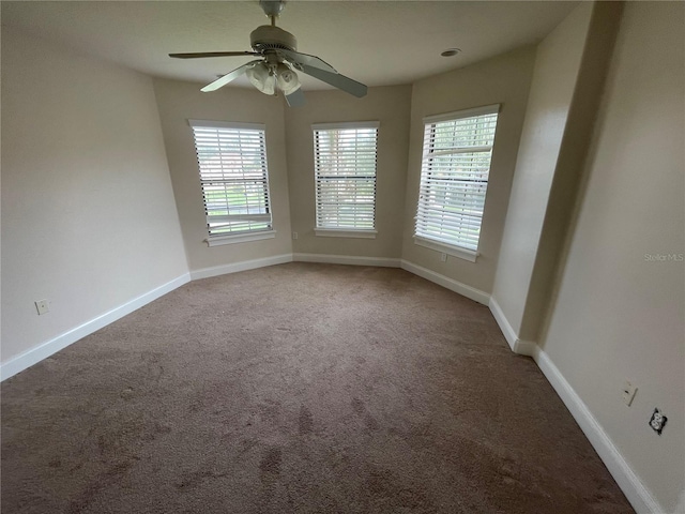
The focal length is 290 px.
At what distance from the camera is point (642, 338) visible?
1.34 m

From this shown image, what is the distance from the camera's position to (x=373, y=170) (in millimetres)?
3906

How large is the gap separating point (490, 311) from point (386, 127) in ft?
8.32

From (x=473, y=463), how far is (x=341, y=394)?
83 cm

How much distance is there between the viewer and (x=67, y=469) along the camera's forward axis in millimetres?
1460

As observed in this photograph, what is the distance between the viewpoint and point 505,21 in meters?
1.98

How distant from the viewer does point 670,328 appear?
3.96 feet

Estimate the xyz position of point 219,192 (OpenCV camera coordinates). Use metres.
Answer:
(-1.63, -0.86, 3.79)

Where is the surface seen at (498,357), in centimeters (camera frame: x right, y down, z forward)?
(125, 80, 229)

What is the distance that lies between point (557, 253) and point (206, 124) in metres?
3.83

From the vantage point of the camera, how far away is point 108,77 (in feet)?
8.72

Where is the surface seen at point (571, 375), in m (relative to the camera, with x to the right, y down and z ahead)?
(1.47, 0.76, 1.84)

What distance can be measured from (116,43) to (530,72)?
3.40m

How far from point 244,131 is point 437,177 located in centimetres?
252

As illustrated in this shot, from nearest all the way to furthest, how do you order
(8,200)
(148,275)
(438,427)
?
(438,427)
(8,200)
(148,275)

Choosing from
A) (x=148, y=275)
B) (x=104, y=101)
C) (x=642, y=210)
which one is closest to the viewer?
(x=642, y=210)

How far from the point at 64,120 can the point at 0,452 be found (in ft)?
7.74

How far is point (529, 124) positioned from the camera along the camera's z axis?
2453 mm

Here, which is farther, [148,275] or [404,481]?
[148,275]

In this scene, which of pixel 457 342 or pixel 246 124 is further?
pixel 246 124

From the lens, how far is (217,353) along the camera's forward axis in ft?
7.77

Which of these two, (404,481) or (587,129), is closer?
(404,481)

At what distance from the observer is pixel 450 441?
1596 mm
